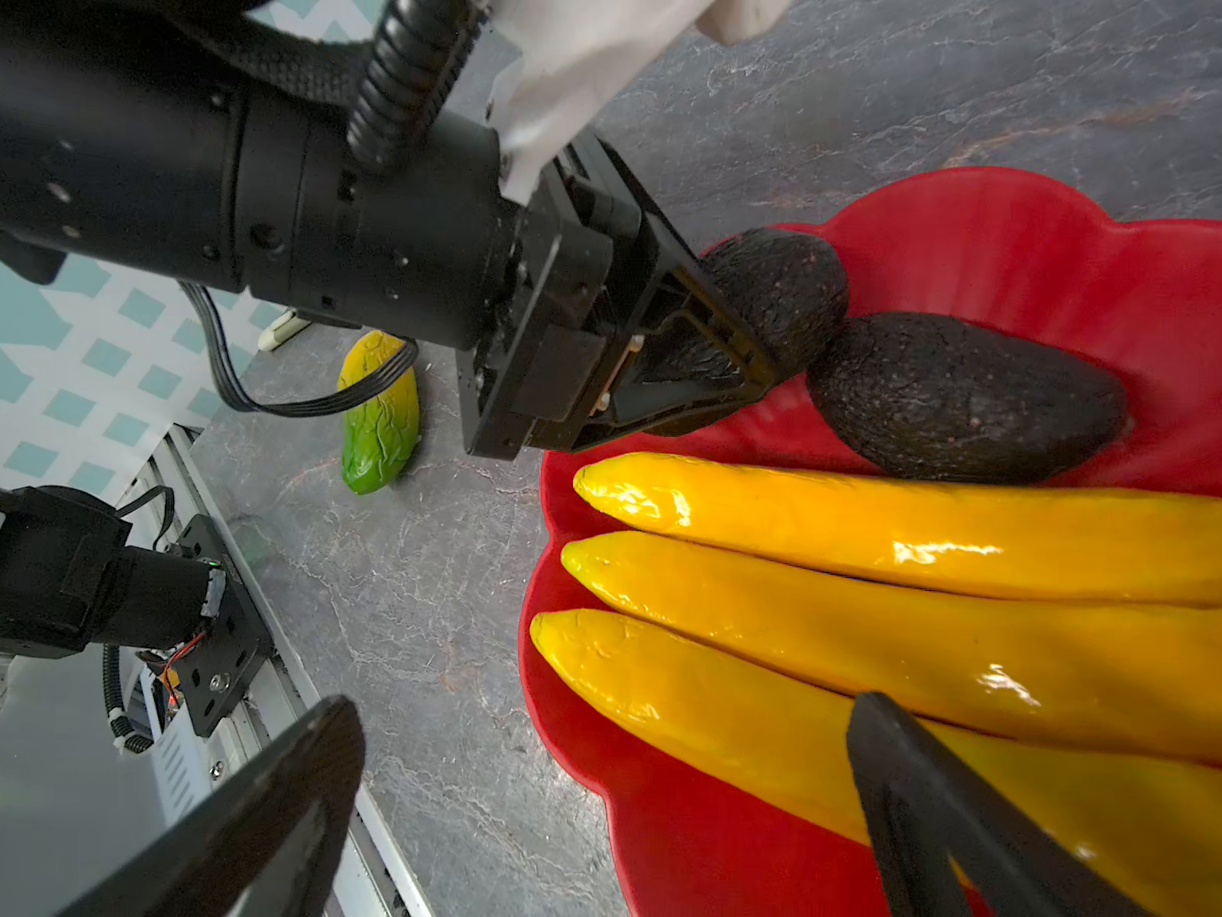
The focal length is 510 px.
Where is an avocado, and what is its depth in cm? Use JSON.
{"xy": [946, 399], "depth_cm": 16.2}
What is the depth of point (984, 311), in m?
0.19
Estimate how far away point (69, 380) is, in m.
0.54
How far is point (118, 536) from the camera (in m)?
0.34
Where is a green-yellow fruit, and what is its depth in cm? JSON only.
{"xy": [381, 425], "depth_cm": 33.4}
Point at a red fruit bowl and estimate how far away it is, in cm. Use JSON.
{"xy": [1210, 310], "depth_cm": 14.6}
